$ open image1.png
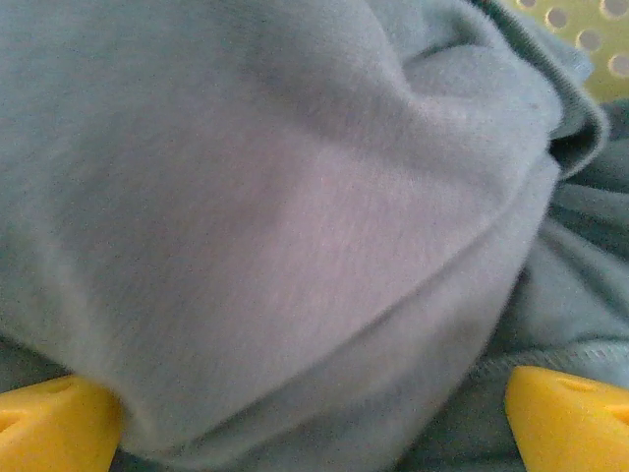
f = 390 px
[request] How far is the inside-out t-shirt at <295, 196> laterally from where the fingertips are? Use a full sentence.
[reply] Laterally, the inside-out t-shirt at <295, 196> lies away from the gripper tips by 0.4 centimeters to the left.
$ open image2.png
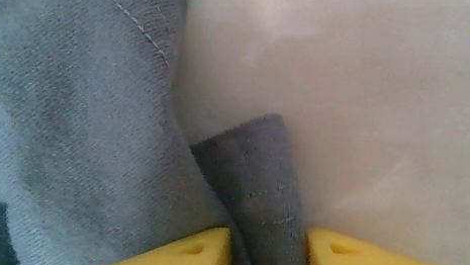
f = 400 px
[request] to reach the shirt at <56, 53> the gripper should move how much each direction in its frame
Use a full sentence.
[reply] From the current fingertip position, the shirt at <56, 53> is reached by moving 5.0 centimeters to the left, 4.2 centimeters up and 1.9 centimeters forward.
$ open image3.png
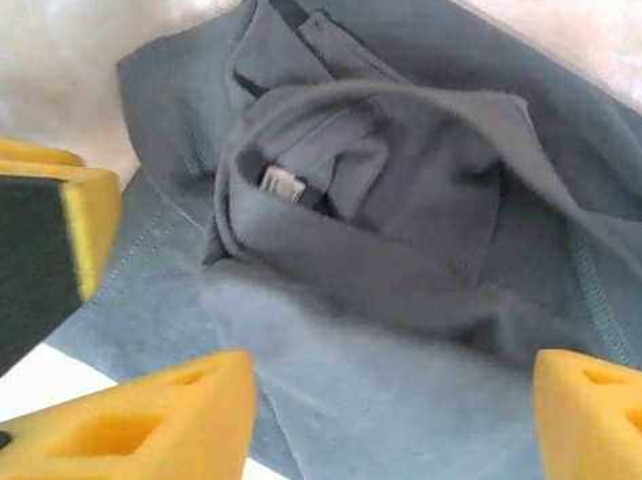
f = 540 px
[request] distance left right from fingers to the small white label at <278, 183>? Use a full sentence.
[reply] The lateral offset of the small white label at <278, 183> from the gripper fingertips is 3.8 centimeters to the left.
